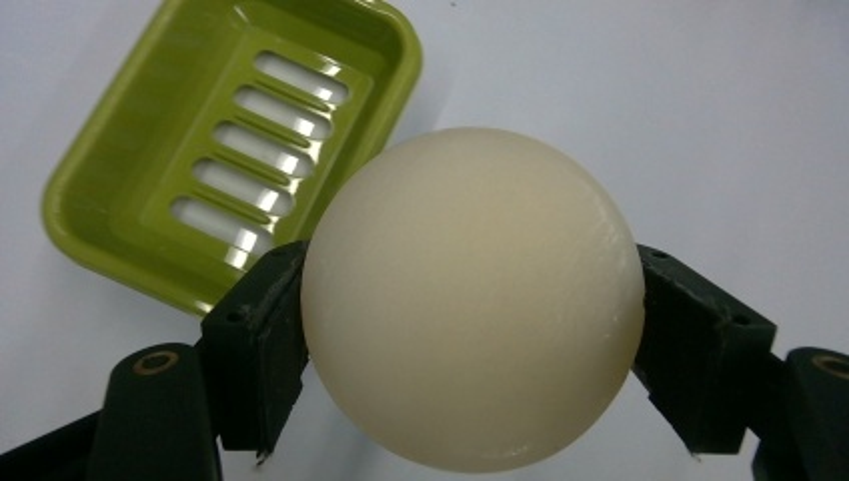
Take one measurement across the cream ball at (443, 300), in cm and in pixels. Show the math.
Physical size: about 6.2 cm
Opposite edges: (303, 300), (641, 300)
Size in pixels = 641 - 303 = 338 px
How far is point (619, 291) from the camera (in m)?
0.077
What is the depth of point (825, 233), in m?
0.206
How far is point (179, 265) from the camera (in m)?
0.160
